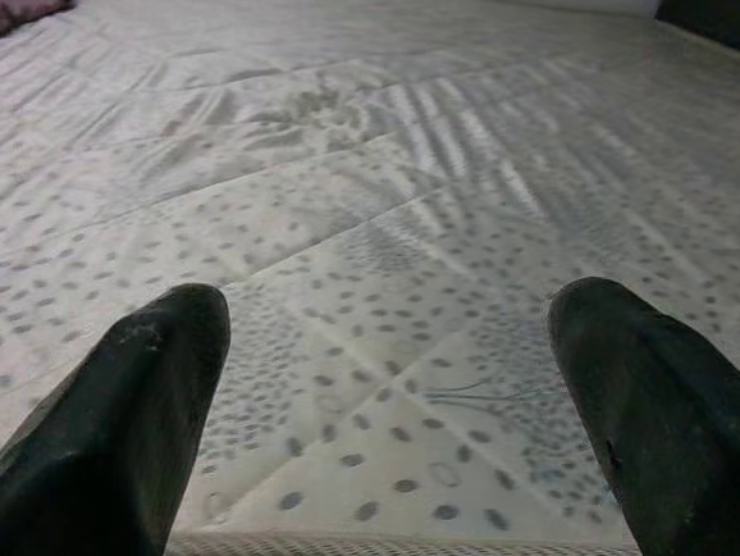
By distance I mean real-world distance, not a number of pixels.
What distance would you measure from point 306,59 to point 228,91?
163 mm

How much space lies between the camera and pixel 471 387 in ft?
0.772

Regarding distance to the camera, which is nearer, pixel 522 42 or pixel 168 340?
pixel 168 340

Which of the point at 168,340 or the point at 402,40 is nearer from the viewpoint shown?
the point at 168,340

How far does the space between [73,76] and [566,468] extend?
54.6 centimetres

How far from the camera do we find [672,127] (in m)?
0.611

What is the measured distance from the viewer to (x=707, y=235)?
39.3 centimetres

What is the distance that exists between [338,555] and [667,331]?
0.448 feet

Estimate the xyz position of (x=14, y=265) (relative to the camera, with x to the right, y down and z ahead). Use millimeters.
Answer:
(-186, -6, 268)

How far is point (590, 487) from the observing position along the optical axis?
202 millimetres

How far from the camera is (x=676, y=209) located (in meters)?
0.422

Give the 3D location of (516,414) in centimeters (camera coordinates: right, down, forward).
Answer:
(6.3, 5.9, 22.5)

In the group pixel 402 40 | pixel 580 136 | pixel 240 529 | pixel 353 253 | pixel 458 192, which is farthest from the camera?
pixel 402 40

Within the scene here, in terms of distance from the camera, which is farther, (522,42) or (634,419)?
(522,42)

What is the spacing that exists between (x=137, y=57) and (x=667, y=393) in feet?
2.107

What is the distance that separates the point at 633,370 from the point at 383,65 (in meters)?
0.647

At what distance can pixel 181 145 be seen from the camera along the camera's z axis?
405 millimetres

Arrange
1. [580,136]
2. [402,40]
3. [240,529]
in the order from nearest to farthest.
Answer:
1. [240,529]
2. [580,136]
3. [402,40]

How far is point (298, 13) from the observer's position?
33.81 inches

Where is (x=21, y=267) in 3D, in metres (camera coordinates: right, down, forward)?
(-0.183, -0.006, 0.267)

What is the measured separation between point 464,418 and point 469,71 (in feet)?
1.937

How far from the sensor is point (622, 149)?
52.5 cm

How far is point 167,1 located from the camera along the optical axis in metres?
0.807
